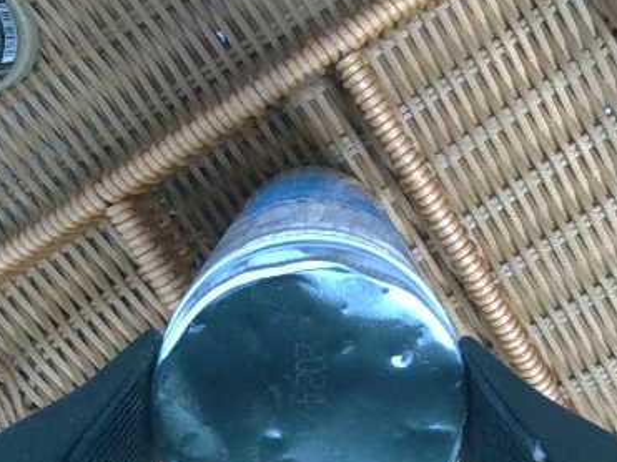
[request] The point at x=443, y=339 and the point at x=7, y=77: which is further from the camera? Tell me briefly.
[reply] The point at x=7, y=77 is farther.
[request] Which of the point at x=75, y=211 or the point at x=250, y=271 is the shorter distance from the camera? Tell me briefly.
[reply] The point at x=250, y=271 is nearer the lens.
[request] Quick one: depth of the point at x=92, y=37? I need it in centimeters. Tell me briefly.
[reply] Maybe 26.4 centimetres.
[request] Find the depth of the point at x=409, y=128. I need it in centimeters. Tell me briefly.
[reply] I'd estimate 26.5 centimetres.
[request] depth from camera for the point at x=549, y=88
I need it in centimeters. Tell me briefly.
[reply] It's roughly 26.1 centimetres from the lens.
